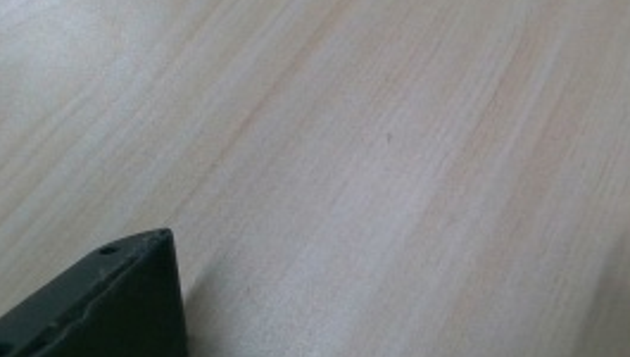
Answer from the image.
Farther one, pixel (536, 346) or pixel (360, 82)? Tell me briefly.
The farther one is pixel (360, 82).

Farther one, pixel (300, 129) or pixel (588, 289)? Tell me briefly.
The farther one is pixel (300, 129).

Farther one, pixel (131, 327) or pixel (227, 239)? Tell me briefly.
The farther one is pixel (227, 239).

